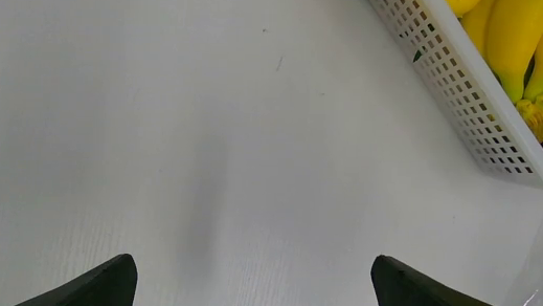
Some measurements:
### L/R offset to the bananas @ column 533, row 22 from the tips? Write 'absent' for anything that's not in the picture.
7.6 inches right

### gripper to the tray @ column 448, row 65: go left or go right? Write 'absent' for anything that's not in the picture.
right

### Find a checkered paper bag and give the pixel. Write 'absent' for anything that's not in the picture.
absent

